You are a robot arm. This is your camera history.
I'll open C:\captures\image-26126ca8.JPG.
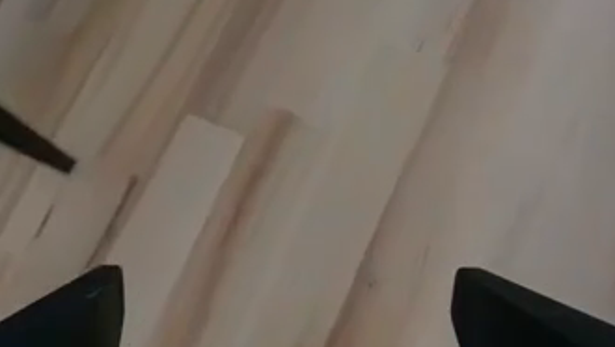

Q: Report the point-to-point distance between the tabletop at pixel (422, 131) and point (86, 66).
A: 216 mm
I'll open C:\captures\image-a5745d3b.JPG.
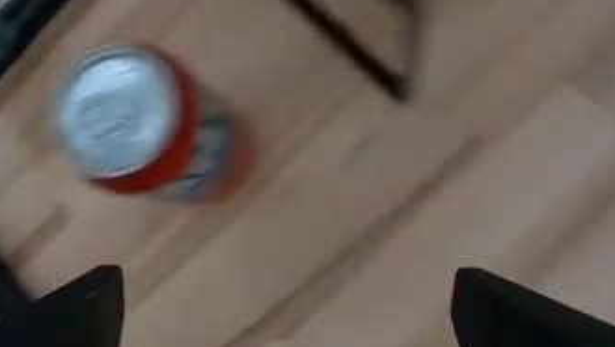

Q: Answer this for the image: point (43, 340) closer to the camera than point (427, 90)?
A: Yep
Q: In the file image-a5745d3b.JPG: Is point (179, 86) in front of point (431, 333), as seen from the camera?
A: Yep
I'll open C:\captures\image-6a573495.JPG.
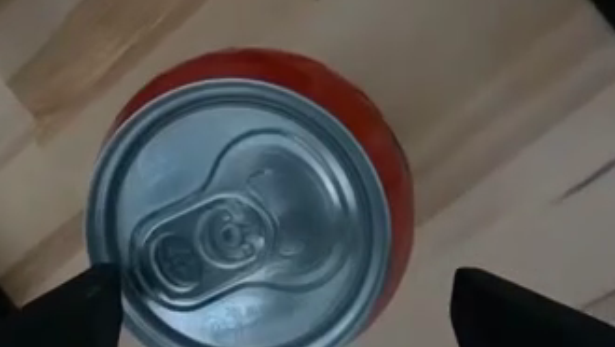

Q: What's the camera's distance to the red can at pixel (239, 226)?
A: The red can at pixel (239, 226) sits about 99 mm away.
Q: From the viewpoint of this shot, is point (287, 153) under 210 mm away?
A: Yep
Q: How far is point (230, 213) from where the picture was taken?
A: Roughly 99 mm.
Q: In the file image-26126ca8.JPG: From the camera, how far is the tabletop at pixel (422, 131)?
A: Maybe 371 mm.
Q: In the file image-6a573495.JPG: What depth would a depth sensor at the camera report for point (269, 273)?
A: The camera is 100 mm from point (269, 273).
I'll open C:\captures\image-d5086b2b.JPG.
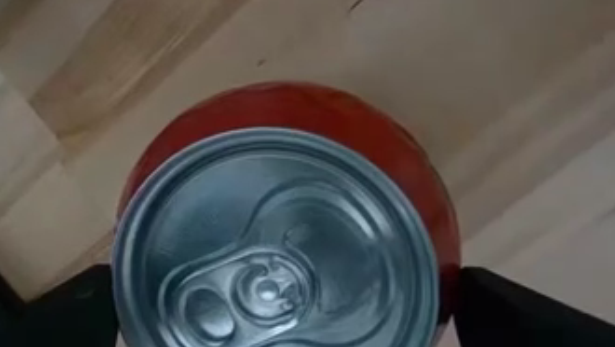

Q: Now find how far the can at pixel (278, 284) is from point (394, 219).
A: Best guess: 20 mm.
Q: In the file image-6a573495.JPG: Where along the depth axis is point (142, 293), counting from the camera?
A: I'd estimate 104 mm.
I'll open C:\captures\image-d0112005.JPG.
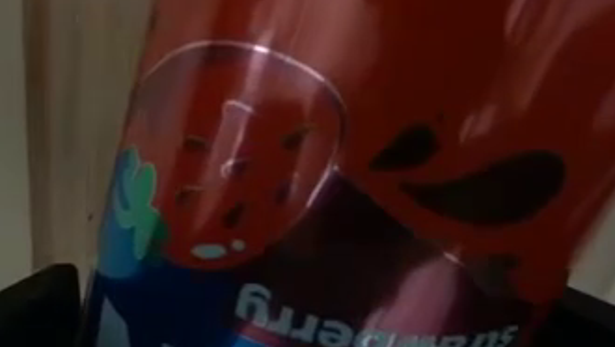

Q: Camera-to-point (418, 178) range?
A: Roughly 65 mm from the viewpoint.
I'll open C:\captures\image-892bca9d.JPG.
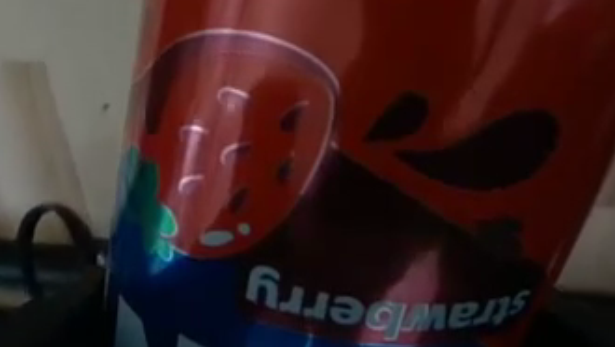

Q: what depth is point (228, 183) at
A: Depth: 66 mm.
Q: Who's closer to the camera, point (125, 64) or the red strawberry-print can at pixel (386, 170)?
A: I'd say the red strawberry-print can at pixel (386, 170).
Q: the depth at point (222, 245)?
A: It's roughly 68 mm from the lens.
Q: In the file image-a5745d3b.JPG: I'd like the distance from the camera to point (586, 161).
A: Looks like 324 mm.
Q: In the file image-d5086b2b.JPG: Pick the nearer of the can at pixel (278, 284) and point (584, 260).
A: The can at pixel (278, 284) is the nearer one.
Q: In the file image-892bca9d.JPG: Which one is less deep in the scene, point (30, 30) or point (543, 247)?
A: Point (543, 247) is closest.
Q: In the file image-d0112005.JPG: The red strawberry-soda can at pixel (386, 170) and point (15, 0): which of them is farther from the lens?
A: Probably point (15, 0).
